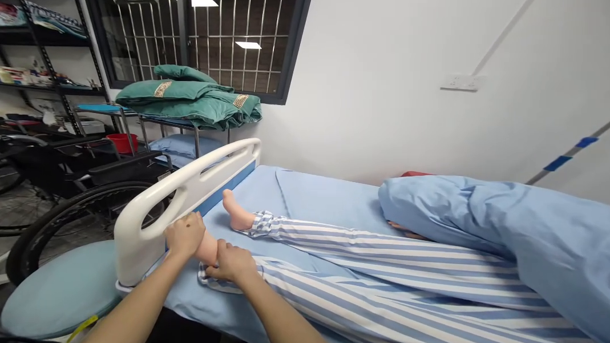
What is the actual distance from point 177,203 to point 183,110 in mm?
836

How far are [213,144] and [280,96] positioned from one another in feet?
2.70

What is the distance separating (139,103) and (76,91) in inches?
48.54

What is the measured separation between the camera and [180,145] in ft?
4.00

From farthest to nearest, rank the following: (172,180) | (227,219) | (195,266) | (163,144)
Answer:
1. (163,144)
2. (227,219)
3. (195,266)
4. (172,180)

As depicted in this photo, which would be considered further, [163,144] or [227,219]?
[163,144]

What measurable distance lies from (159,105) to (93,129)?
4.380ft

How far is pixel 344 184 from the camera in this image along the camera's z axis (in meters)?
1.07

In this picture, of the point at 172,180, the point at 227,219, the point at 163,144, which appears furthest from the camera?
the point at 163,144

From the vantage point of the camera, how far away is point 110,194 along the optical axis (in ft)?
1.76

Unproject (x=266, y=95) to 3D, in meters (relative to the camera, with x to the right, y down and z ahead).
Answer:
(-0.283, -0.775, 1.310)

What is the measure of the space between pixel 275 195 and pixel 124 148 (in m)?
1.71

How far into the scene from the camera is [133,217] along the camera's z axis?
27.5 cm

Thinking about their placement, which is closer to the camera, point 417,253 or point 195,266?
point 195,266

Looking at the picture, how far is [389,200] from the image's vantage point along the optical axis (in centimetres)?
80.5

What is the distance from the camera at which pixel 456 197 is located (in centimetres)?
67.4

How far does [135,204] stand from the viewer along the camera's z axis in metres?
0.28

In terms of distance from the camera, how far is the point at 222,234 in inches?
20.61

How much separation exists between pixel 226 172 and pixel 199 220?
1.034 feet

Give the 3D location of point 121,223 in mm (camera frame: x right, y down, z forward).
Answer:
(-352, 138, 268)

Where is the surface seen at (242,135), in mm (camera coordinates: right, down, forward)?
(-542, -429, 1488)

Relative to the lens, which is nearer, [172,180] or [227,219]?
[172,180]

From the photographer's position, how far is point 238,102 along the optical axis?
3.393 ft
